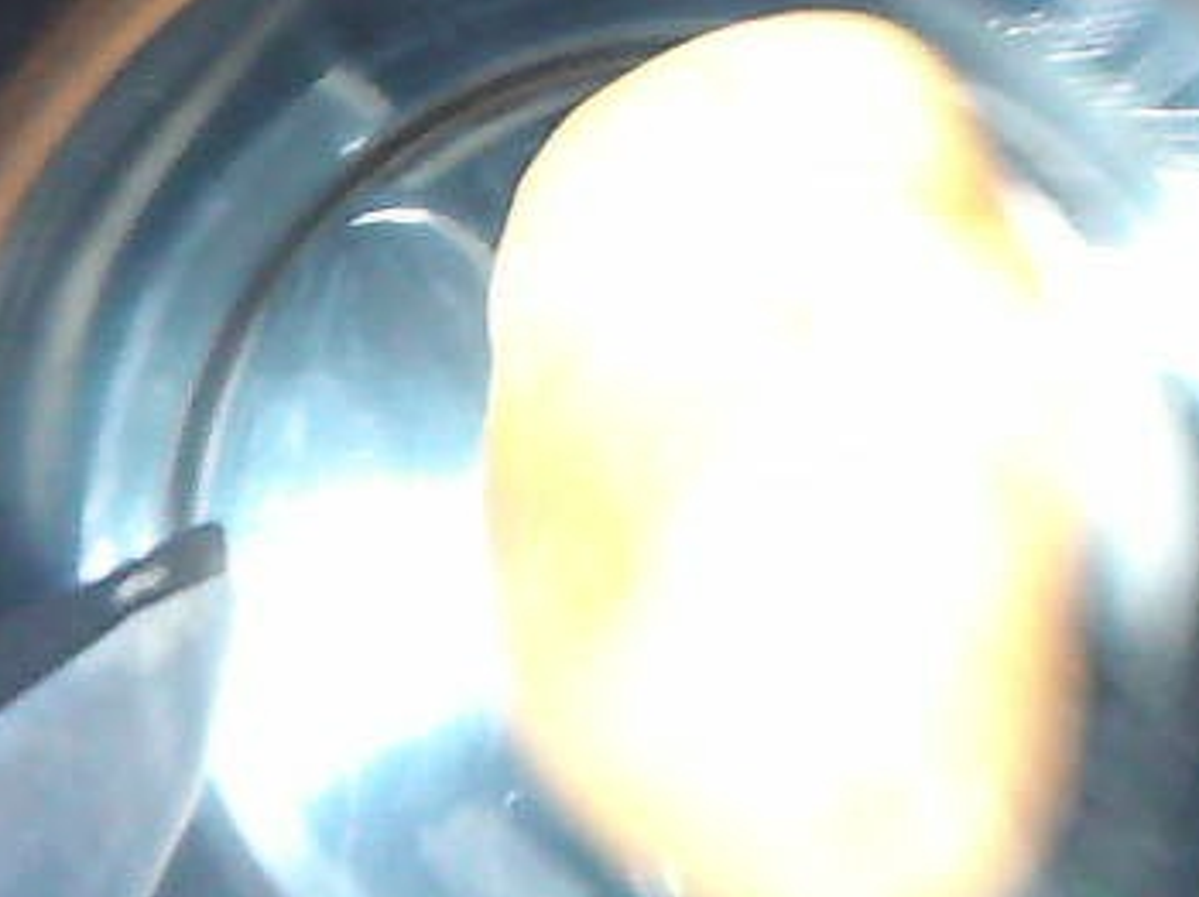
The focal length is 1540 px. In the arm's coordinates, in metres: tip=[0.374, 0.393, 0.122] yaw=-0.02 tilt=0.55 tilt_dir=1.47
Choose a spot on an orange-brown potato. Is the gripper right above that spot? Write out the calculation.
Orange-brown potato: at (779, 477)
Going straight down, the gripper lands at: (782, 563)
Error right in the picture ≈ 0.000 m
Error up in the picture ≈ 0.008 m
Picture right, in the arm's axes = (cos(yaw), sin(yaw)) = (cos(-0.02), sin(-0.02)) = (1.000, -0.020)
Picture up, in the arm's axes = (-sin(yaw), cos(yaw)) = (0.020, 1.000)
Move = error right × picture right + error up × picture up = 0.000 × (1.000, -0.020) + 0.008 × (0.020, 1.000) = (0.000, 0.008) m
New position = tip + move = (0.374, 0.393) + (0.000, 0.008) = (0.374, 0.401) m
Length of the move = √(0.000² + 0.008²) = 0.008 m
Lined up (within 0.02 m)? 0.008 < 0.02, so yes
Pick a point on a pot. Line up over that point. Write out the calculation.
Pot: at (39, 135)
Going straight down, the gripper lands at: (782, 563)
Error right in the picture ≈ -0.084 m
Error up in the picture ≈ 0.047 m
Picture right, in the arm's axes = (cos(yaw), sin(yaw)) = (cos(-0.02), sin(-0.02)) = (1.000, -0.020)
Picture up, in the arm's axes = (-sin(yaw), cos(yaw)) = (0.020, 1.000)
Move = error right × picture right + error up × picture up = -0.084 × (1.000, -0.020) + 0.047 × (0.020, 1.000) = (-0.083, 0.049) m
New position = tip + move = (0.374, 0.393) + (-0.083, 0.049) = (0.291, 0.442) m
Length of the move = √((-0.083)² + 0.049²) = 0.096 m
Already lined up (within 0.02 m)? 0.096 ≥ 0.02, so no
